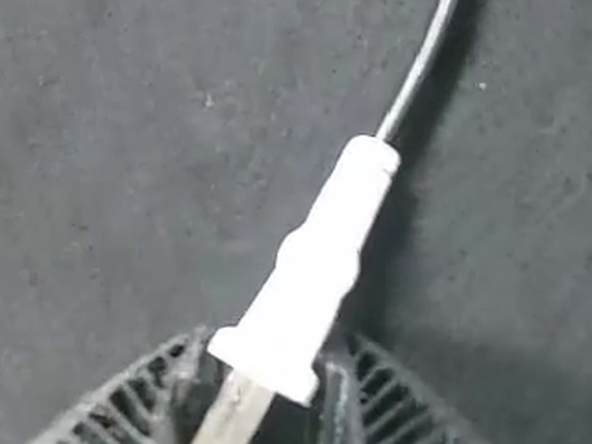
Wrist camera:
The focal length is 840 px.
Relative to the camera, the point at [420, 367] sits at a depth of 5.0 in.
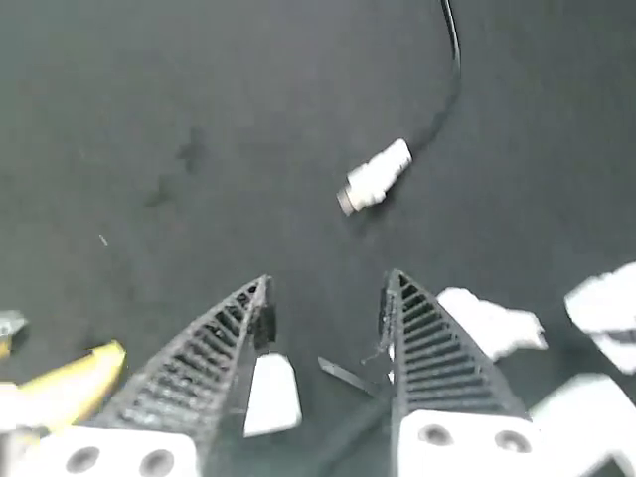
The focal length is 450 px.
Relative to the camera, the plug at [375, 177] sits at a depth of 10.7 in.
